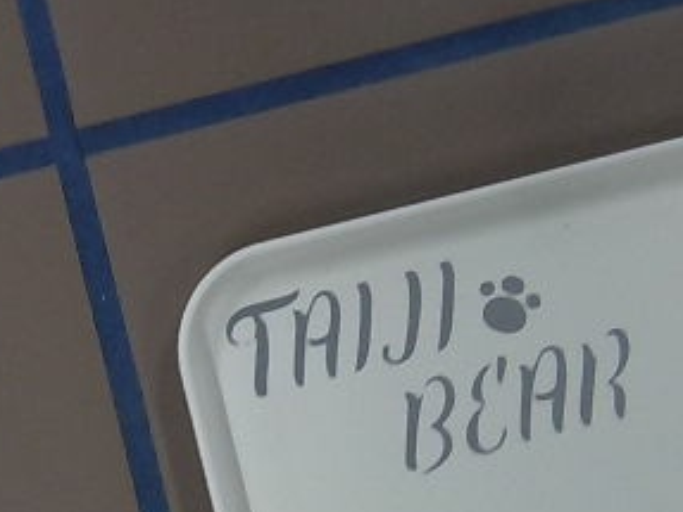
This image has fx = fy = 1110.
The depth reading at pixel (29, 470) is 36.0 centimeters.
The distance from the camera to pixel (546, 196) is 38.1 centimeters.
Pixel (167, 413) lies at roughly 36.6 centimeters from the camera.
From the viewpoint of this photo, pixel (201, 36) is 38.3 centimeters away.
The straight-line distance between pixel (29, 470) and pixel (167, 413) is 5.0 centimeters.
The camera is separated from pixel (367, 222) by 36.7 centimeters.
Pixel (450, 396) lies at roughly 37.4 centimeters from the camera.
